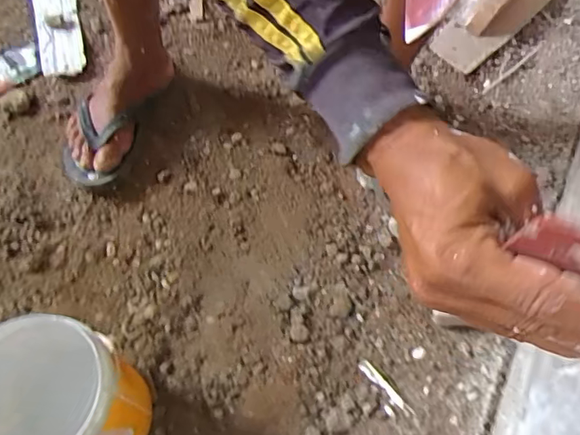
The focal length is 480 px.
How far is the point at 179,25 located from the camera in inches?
35.56

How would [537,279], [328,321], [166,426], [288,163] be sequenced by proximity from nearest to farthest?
[537,279] → [166,426] → [328,321] → [288,163]

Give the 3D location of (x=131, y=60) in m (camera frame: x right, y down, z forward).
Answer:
(-0.228, -0.225, 0.703)

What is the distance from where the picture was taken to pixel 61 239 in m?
0.697

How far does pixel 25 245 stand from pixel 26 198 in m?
0.077

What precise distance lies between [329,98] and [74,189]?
56.3cm

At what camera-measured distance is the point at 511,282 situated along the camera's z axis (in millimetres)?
209

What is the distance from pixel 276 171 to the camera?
30.17 inches

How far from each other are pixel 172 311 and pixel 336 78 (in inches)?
18.33

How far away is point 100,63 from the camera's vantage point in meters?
0.860

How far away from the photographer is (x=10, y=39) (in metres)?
0.878

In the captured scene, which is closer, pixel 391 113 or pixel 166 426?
pixel 391 113

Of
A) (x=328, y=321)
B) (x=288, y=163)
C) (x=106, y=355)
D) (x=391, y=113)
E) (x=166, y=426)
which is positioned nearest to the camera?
(x=391, y=113)

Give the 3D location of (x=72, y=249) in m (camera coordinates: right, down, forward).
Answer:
(-0.311, 0.046, 0.692)

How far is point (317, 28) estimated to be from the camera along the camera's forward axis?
288mm

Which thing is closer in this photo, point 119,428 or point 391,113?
point 391,113

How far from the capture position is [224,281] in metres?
0.682

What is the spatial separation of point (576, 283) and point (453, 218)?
57 mm

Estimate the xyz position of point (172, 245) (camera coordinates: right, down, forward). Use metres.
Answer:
(-0.170, 0.040, 0.702)

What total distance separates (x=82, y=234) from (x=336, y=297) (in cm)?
37.7

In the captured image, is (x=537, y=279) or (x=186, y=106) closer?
(x=537, y=279)

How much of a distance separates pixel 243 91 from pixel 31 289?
457 millimetres

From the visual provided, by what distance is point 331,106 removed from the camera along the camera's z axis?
293 mm
